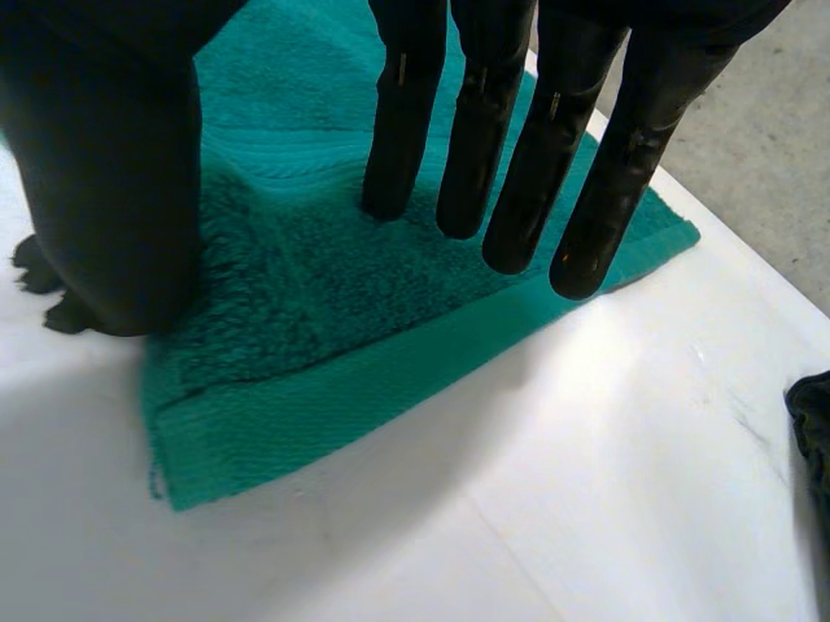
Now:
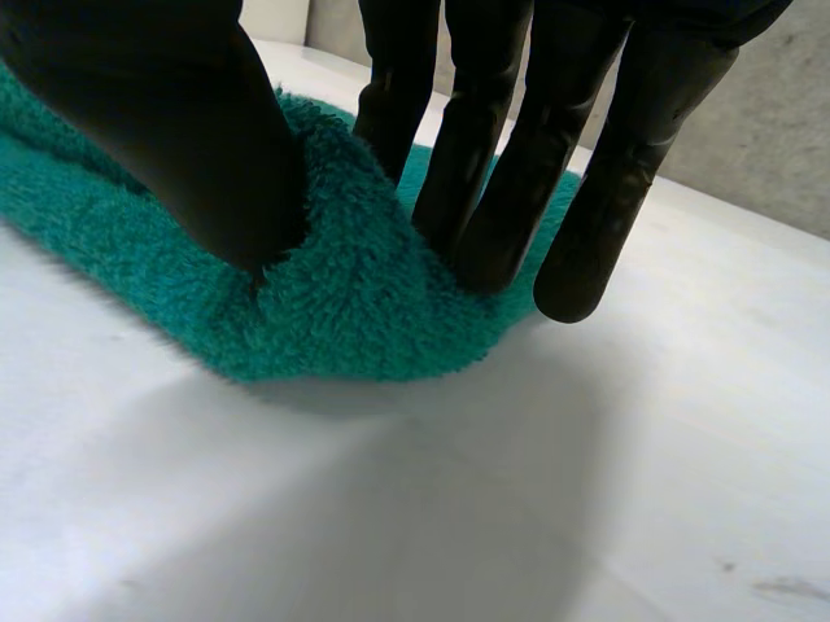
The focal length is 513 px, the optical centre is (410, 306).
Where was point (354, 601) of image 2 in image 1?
out of view
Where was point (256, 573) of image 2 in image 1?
out of view
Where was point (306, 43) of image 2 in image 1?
out of view
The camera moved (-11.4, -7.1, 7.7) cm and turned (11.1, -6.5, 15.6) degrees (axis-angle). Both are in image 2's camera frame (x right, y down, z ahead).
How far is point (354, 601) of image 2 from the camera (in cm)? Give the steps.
In image 1: out of view, so can't triangulate
Estimated depth ≈ 8.5 cm
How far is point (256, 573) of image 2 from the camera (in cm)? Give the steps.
In image 1: out of view, so can't triangulate
Estimated depth ≈ 8.5 cm
